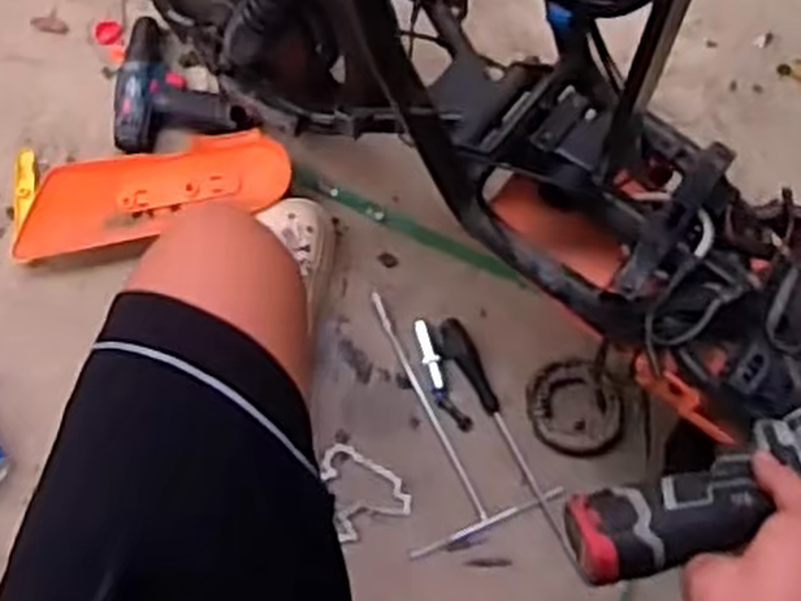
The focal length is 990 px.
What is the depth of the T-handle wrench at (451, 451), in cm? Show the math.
Edges: (374, 290), (415, 559)
Real size across the view ≈ 31.4 cm
Size in the image = √((415 - 374)² + (559 - 290)²) = 272 px
Distance from the camera = focal length · real size / size in the image = 990 · 31.4 / 272 = 114.3 cm
